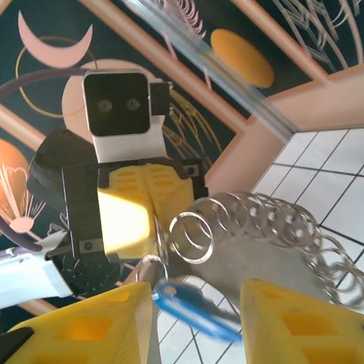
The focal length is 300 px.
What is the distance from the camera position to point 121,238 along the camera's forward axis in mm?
144

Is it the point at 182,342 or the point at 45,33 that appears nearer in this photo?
the point at 182,342

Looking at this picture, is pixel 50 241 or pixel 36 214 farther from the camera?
pixel 36 214

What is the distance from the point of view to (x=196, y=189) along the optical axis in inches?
8.97

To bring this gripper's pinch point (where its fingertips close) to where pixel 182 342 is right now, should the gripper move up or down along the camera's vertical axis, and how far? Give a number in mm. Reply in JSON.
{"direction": "down", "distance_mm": 283}

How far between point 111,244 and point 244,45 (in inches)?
23.38

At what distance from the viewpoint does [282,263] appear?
133mm

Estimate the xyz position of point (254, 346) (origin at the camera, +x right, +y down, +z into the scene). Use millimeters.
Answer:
(19, 42, 75)

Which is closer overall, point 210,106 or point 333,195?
point 333,195

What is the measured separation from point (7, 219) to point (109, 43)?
499 mm

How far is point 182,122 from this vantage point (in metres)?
0.783

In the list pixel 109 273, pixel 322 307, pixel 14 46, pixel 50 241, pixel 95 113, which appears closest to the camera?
pixel 322 307

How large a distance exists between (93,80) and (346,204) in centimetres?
41.1

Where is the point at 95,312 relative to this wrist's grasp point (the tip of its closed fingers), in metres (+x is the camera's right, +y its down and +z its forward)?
(-0.025, -0.004, -0.021)

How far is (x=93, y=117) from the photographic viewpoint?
0.656 feet

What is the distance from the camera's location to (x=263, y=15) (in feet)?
1.635

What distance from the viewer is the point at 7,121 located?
0.715 metres

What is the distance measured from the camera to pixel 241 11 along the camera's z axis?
527 mm

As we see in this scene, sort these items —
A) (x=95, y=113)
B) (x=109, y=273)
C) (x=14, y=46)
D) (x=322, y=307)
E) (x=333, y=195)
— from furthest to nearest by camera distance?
(x=14, y=46) → (x=333, y=195) → (x=109, y=273) → (x=95, y=113) → (x=322, y=307)

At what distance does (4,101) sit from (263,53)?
0.593m

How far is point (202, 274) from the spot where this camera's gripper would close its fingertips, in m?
0.036

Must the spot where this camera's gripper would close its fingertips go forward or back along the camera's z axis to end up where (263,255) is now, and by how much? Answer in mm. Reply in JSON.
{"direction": "forward", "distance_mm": 40}

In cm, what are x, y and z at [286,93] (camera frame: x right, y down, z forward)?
(23.7, -20.1, 67.6)

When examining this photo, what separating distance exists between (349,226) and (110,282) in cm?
33.3

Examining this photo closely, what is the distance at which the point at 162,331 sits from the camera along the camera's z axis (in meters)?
0.687

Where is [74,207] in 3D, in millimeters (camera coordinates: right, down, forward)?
(-73, 17, 205)

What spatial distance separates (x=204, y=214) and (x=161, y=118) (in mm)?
100
